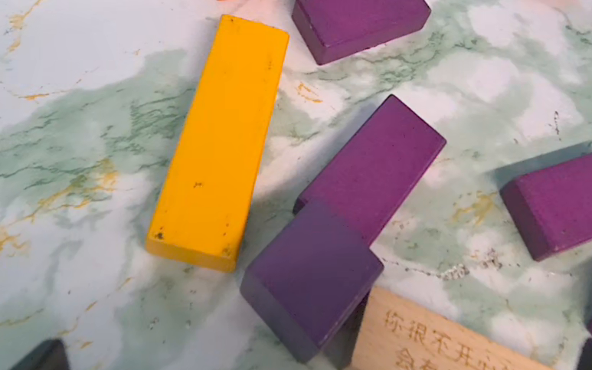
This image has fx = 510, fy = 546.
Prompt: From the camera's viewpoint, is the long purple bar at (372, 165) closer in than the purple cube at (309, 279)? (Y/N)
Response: N

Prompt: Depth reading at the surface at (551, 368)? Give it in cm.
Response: 19.6 centimeters

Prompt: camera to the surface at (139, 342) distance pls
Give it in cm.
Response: 17.4 centimeters

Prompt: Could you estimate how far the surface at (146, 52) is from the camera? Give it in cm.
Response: 21.2 centimeters

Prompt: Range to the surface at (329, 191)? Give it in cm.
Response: 18.8 centimeters

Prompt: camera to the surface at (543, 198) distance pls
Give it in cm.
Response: 20.5 centimeters

